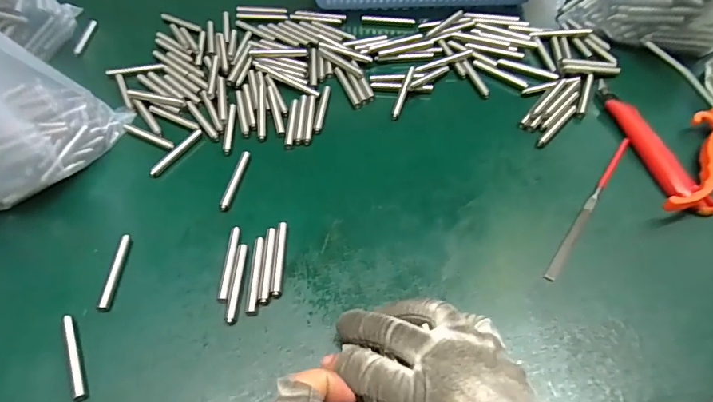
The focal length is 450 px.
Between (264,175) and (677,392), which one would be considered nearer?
(677,392)

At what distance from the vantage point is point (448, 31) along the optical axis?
47.9 centimetres

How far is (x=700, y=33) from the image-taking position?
0.440 meters

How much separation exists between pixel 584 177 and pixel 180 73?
0.383 metres

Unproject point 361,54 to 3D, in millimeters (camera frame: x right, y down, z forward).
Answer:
(5, -147, 454)

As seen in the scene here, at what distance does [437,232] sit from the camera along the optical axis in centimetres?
33.6

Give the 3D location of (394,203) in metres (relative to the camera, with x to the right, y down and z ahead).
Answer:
(0.030, 0.002, 0.353)

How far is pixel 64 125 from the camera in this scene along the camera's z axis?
14.19 inches

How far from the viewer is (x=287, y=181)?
14.40 inches

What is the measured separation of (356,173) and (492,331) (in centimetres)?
17.0

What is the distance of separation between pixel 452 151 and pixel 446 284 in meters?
0.127

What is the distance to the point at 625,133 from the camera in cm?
38.7

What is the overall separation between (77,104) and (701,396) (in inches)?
19.33

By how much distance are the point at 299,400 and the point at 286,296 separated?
116 millimetres

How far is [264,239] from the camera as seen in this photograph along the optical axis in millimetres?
329

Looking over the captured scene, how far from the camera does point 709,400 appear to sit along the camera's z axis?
0.263 metres

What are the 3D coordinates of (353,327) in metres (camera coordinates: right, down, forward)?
(-0.002, 0.075, 0.266)

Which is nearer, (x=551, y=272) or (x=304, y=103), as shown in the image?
(x=551, y=272)

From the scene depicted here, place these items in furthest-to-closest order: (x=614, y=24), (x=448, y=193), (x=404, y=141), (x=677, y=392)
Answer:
(x=614, y=24) > (x=404, y=141) > (x=448, y=193) > (x=677, y=392)

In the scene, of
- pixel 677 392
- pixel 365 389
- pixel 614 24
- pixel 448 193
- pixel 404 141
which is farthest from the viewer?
pixel 614 24

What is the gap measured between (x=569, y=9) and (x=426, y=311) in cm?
40.9

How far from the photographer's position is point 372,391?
22.7 centimetres

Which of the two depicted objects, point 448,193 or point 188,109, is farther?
point 188,109
